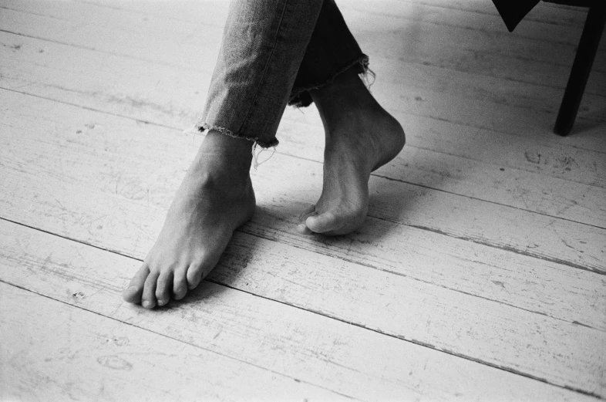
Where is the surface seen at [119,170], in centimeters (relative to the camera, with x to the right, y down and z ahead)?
(-38, -6, 112)

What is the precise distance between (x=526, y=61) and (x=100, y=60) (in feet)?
3.87

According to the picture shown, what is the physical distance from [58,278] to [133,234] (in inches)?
5.8

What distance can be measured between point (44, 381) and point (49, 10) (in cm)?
137

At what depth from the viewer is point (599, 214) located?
1022 mm

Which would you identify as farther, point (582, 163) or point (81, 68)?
point (81, 68)

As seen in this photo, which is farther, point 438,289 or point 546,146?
point 546,146

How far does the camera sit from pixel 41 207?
102 cm

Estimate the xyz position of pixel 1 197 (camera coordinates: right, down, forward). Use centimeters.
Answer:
(-59, -1, 105)

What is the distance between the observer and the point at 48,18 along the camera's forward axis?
1671 millimetres

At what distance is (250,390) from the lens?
28.9 inches

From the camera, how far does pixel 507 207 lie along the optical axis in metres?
1.04

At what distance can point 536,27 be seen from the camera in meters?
1.63

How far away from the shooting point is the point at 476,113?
130 cm

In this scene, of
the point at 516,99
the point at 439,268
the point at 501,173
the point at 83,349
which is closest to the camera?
the point at 83,349

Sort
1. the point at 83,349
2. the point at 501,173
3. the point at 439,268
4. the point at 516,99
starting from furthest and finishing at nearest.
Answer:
the point at 516,99, the point at 501,173, the point at 439,268, the point at 83,349

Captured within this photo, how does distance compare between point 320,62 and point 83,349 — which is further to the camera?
point 320,62

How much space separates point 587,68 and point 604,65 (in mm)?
412

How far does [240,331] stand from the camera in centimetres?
81

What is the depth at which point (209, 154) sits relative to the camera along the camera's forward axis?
0.89 meters

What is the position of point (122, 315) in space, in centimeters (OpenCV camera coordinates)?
(-28, 18, 83)

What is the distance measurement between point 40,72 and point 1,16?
404 millimetres

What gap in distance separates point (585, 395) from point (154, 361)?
599 millimetres
